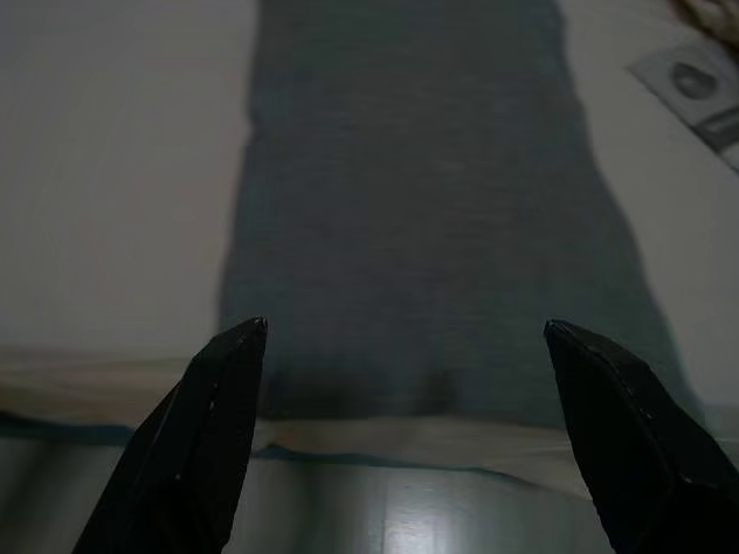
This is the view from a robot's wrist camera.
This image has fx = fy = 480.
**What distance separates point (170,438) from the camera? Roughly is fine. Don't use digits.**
Seventy-one millimetres.

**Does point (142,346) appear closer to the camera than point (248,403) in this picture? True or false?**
False.

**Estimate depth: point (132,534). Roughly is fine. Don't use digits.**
Sixty millimetres.

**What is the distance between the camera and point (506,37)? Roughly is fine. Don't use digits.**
Three hundred eighty-one millimetres.

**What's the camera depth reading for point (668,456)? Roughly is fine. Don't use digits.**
Sixty-eight millimetres.

